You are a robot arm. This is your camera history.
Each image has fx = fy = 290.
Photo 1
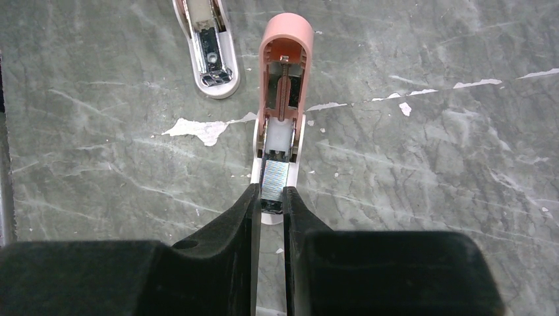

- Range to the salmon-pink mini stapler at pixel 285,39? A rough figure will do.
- Roughly 11 cm from the viewpoint.
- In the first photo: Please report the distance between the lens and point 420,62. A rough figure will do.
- Roughly 18 cm.
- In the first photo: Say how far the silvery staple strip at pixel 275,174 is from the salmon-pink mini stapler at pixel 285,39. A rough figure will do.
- Roughly 7 cm in a straight line.
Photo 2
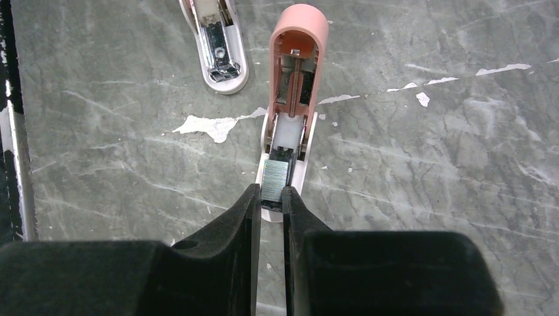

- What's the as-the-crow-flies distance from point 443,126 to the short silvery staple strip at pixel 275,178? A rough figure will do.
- Roughly 10 cm in a straight line.
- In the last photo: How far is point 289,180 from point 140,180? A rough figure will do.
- I get 10 cm.
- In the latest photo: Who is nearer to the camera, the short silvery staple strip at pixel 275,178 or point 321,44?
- The nearer one is point 321,44.
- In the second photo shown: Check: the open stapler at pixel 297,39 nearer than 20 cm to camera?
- Yes
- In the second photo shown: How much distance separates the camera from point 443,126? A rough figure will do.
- About 17 cm from the camera.
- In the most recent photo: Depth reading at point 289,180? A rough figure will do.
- About 16 cm.
